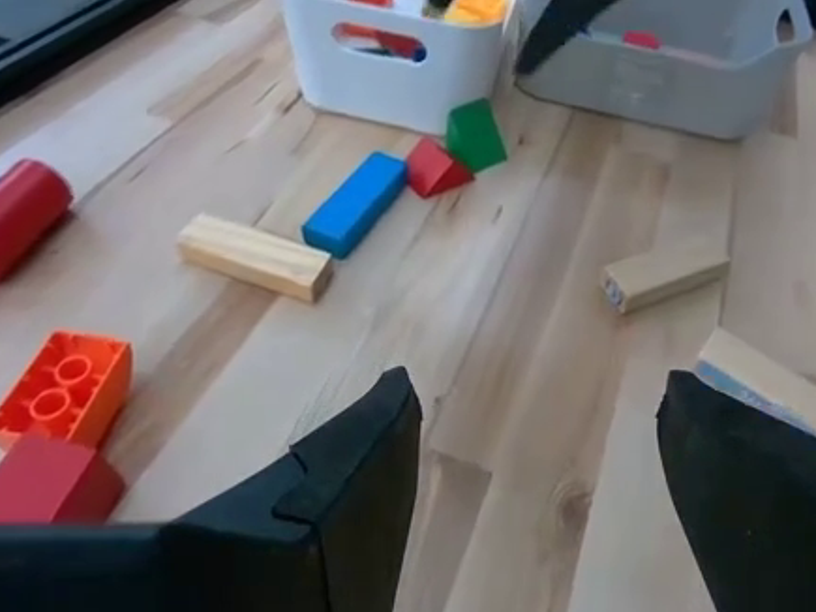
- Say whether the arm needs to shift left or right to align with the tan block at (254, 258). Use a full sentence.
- For alignment with the tan block at (254, 258), the direction of travel is left.
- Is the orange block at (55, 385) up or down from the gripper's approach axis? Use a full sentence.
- In gripper coordinates, pointing straight at the orange block at (55, 385) requires the gripper to move down.
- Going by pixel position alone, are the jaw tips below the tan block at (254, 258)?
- Yes.
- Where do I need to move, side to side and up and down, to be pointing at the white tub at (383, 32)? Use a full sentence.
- Along its own axes, the gripper should go toward the white tub by 7.1 centimetres left and 8.2 centimetres up.
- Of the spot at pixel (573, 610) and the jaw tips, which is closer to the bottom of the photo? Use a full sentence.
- The spot at pixel (573, 610) is nearer the bottom of the photo than the jaw tips.
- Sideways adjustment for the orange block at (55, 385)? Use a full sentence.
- The off-center distance of the orange block at (55, 385) from the gripper centerline is 18.5 centimetres left.
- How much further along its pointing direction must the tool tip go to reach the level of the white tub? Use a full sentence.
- The white tub lies ahead of the gripper tips, along the gripper axis, by 30.9 centimetres.
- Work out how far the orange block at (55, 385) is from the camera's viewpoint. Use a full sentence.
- From the lens, the orange block at (55, 385) is about 24.7 centimetres away.
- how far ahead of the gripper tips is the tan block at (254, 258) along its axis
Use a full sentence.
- Ignoring sideways offset, the tan block at (254, 258) is ahead of the fingertips along the gripper's axis by 19.5 centimetres.
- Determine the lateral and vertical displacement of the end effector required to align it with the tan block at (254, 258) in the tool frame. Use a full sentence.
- To line the gripper up with the tan block at (254, 258) in its own frame, it should move 12.4 centimetres left and 2.9 centimetres down.
